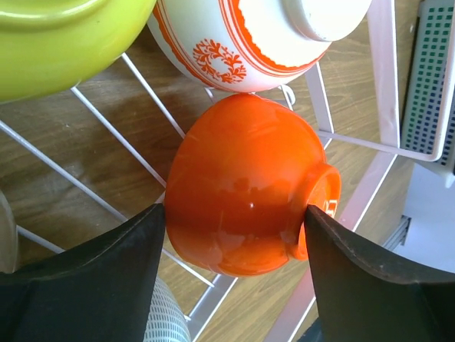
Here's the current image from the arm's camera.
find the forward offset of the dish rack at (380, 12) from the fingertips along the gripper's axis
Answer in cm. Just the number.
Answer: 8.2
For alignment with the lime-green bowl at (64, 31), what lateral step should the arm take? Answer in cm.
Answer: 3.5 to the left
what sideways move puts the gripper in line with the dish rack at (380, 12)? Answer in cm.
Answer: 7.6 to the right
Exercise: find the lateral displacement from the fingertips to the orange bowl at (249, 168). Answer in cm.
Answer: 0.7 to the right
